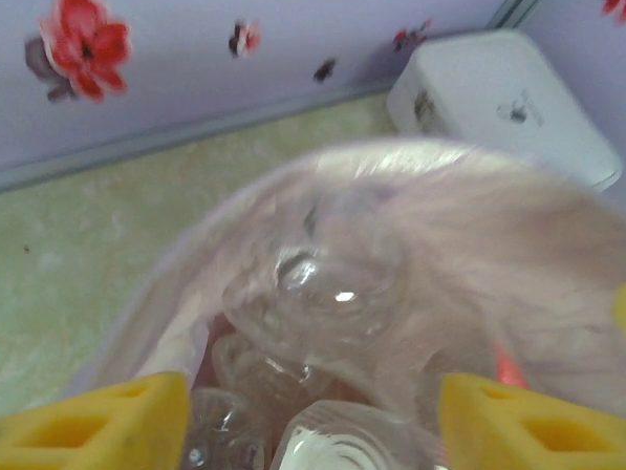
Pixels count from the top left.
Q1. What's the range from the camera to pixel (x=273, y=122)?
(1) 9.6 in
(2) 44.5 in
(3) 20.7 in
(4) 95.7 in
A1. (3) 20.7 in

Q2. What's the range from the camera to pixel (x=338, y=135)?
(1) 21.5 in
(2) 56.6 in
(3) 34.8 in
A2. (1) 21.5 in

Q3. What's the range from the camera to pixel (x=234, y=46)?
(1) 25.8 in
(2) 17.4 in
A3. (2) 17.4 in

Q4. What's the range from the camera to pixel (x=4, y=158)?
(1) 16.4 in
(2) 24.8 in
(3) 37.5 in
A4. (1) 16.4 in

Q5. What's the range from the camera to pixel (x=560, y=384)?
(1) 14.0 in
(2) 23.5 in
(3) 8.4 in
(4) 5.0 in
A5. (3) 8.4 in

